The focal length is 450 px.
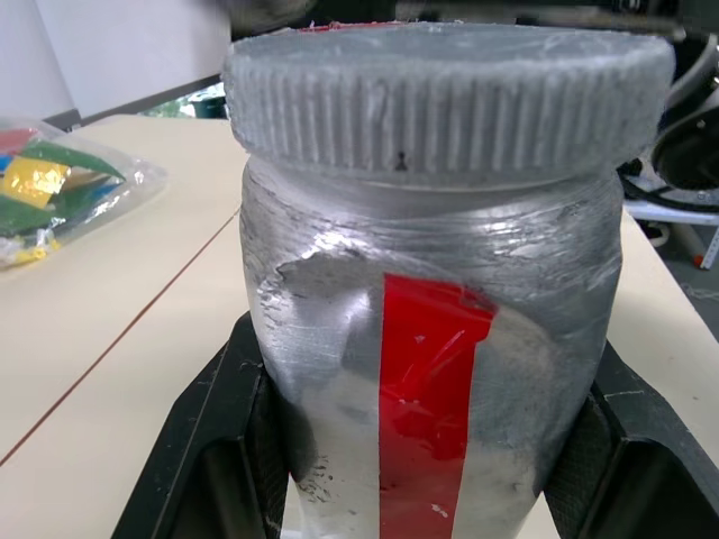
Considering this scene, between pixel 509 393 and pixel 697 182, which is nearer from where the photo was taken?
pixel 509 393

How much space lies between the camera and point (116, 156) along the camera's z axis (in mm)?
414

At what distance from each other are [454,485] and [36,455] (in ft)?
0.767

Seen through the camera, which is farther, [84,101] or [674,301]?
[84,101]

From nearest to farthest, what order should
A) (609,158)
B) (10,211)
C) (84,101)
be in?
(609,158)
(10,211)
(84,101)

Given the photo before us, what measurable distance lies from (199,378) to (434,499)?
0.128 feet

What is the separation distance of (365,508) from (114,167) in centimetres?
42.0

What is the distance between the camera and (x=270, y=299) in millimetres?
59

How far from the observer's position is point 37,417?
0.229 meters

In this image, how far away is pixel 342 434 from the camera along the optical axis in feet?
0.200

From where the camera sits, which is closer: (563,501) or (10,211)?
(563,501)

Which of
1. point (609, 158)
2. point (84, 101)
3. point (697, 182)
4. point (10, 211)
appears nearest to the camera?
point (609, 158)

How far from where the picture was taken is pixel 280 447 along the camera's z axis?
2.80 inches

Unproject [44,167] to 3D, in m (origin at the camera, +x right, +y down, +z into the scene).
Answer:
(-0.255, -0.084, 0.353)

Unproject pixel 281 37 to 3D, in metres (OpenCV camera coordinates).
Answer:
(-0.011, -0.032, 0.060)

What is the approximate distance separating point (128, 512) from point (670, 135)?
286 millimetres

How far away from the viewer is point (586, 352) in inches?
2.28

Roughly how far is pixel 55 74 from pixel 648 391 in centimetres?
86.0

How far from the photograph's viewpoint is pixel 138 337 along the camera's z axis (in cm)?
27.9

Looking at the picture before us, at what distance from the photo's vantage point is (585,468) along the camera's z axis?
2.44 inches

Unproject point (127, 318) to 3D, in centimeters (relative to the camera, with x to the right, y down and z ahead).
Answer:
(-15.6, 3.2, 29.6)

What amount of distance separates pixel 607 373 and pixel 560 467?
0.055ft

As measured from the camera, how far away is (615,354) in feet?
0.226
